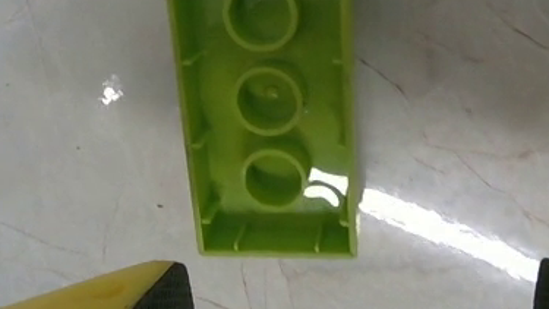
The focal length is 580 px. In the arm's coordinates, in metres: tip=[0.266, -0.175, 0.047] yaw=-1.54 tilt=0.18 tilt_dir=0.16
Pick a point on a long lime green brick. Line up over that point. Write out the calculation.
Long lime green brick: at (259, 2)
Spot straight below the gripper: (364, 204)
Offset right in the image ≈ -0.019 m
Offset up in the image ≈ 0.043 m
Image right, in the arm's axes = (cos(yaw), sin(yaw)) = (cos(-1.54), sin(-1.54)) = (0.031, -1.000)
Image up, in the arm's axes = (-sin(yaw), cos(yaw)) = (1.000, 0.031)
Move = offset right · image right + offset up · image up = -0.019 · (0.031, -1.000) + 0.043 · (1.000, 0.031) = (0.042, 0.020) m
Target = tip + move = (0.266, -0.175) + (0.042, 0.020) = (0.308, -0.155) m
Distance to move = √(0.042² + 0.020²) = 0.047 m
Lined up before moving (within 0.02 m)? 0.047 ≥ 0.02, so no
